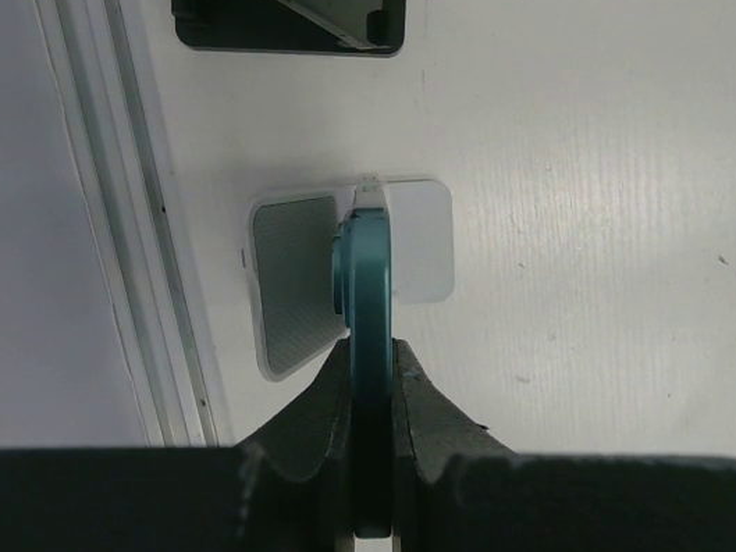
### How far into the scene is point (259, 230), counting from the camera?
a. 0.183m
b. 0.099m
a. 0.183m

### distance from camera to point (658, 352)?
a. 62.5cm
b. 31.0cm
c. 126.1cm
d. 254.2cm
b. 31.0cm

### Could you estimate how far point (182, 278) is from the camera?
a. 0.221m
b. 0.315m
b. 0.315m

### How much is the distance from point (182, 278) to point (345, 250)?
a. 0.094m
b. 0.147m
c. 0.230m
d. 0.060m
c. 0.230m

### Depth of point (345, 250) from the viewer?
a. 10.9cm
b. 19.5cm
a. 10.9cm

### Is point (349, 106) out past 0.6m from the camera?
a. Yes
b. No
b. No

